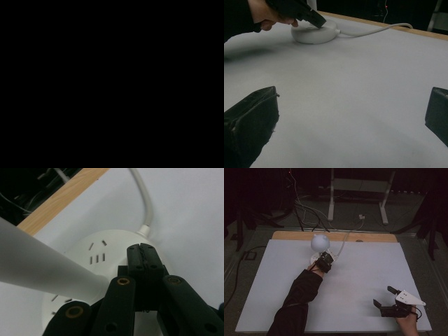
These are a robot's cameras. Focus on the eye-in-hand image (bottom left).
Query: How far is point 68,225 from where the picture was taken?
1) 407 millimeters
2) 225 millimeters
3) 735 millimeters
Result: 2) 225 millimeters
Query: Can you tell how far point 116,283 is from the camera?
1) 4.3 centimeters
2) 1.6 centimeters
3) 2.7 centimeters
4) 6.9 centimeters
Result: 4) 6.9 centimeters
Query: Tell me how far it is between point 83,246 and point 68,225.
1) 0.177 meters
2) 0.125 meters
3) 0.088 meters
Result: 3) 0.088 meters
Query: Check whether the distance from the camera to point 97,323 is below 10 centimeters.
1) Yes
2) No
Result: 1) Yes
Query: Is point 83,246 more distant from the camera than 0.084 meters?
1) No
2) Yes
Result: 2) Yes
